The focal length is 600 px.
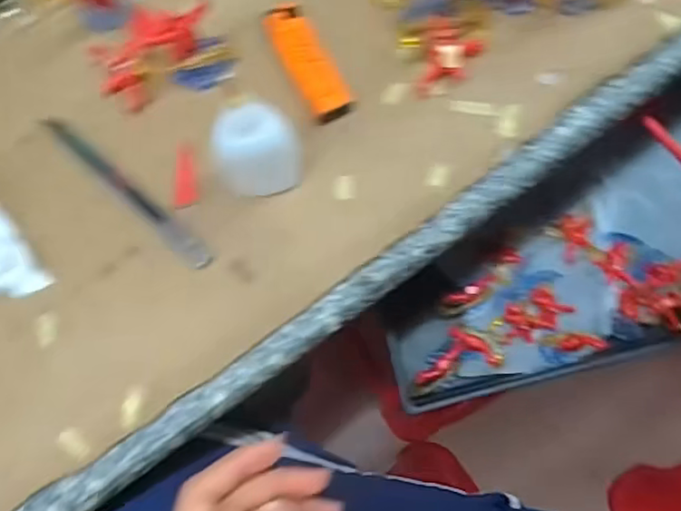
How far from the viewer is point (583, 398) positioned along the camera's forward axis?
1021 mm

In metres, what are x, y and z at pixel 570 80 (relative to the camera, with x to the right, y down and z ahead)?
(0.143, -0.109, 0.375)

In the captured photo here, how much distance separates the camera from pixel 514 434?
103.0cm

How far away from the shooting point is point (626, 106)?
14.69 inches

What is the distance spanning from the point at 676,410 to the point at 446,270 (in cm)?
64.7

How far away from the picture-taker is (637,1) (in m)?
0.381

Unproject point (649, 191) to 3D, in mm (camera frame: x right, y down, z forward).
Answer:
(315, -65, 613)

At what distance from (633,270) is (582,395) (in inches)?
19.68

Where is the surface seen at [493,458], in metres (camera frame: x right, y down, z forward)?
(0.261, 0.346, 1.027)

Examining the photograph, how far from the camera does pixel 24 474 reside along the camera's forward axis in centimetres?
31.9

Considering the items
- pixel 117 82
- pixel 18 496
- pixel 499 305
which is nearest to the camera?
pixel 18 496

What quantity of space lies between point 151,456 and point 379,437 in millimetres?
774

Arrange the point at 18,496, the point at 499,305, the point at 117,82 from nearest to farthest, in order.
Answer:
the point at 18,496
the point at 117,82
the point at 499,305

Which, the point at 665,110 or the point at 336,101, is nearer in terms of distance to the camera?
the point at 336,101

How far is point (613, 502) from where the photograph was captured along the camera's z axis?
38.47 inches

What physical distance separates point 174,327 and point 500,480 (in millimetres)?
846

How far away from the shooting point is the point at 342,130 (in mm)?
358

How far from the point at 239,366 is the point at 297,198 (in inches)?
3.98

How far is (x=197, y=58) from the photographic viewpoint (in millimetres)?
363

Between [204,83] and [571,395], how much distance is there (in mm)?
879

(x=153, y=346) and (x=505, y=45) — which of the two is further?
(x=505, y=45)

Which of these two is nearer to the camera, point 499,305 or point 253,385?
point 253,385

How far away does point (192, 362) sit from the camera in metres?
0.336
